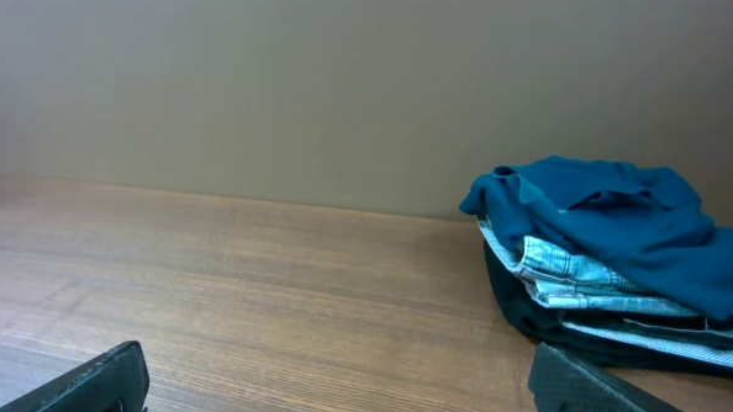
Work out how far the blue cloth located at (613, 211) is from the camera's viewpoint.
Around 39.8cm
Gripper needs to go left or right to reach the blue cloth located at (613, 211)?
Right
